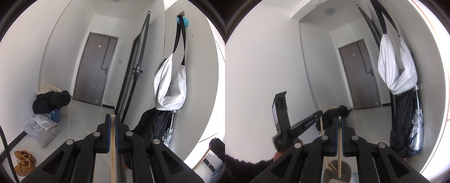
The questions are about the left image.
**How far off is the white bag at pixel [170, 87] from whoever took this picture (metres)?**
Around 0.39 metres.

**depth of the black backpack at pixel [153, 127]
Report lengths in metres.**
Around 0.38 metres.

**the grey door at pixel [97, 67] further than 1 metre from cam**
Yes.

